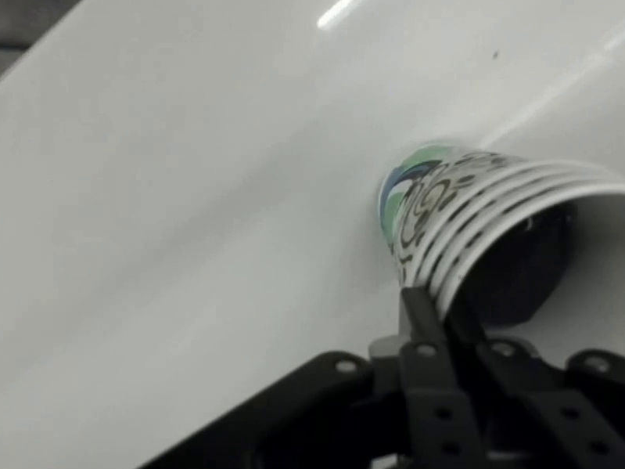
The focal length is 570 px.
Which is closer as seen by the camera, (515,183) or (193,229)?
(515,183)

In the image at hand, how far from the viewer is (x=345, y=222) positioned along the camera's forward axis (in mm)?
296

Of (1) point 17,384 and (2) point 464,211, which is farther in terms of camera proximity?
(1) point 17,384

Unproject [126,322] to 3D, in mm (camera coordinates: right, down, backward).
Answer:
(-99, 47, -309)

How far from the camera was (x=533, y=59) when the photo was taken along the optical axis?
0.879ft

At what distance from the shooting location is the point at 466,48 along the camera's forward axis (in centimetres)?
26.3

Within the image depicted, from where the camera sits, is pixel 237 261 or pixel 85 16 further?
pixel 237 261

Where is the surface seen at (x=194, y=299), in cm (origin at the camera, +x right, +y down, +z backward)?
(-6.3, 3.5, -30.7)

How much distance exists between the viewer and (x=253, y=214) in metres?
0.288

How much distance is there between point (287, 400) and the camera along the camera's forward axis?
0.107m

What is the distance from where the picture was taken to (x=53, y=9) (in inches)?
40.56

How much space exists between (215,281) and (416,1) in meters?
0.167

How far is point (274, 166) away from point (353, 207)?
4.5cm

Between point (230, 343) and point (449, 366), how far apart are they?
0.718ft

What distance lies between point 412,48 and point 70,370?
24.6cm

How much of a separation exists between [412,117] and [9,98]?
17.9 cm

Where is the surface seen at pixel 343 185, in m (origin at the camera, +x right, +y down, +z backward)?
(0.016, -0.024, -0.286)

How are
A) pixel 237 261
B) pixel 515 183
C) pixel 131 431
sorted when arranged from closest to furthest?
1. pixel 515 183
2. pixel 237 261
3. pixel 131 431

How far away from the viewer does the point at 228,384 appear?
0.334 metres

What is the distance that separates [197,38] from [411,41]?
9.4 centimetres

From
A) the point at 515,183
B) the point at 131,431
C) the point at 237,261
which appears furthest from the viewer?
the point at 131,431

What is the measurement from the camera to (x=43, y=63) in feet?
0.818

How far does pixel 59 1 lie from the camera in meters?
1.025
